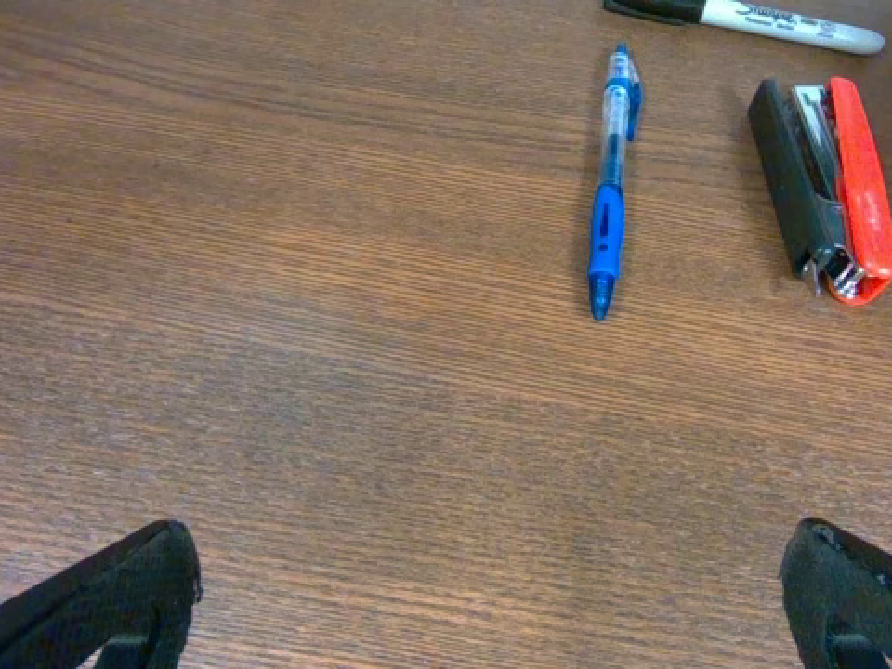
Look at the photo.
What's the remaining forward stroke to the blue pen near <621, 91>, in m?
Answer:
0.205m or so.
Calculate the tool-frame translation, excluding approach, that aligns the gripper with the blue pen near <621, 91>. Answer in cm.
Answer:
Go 5.3cm right and 5.3cm up.
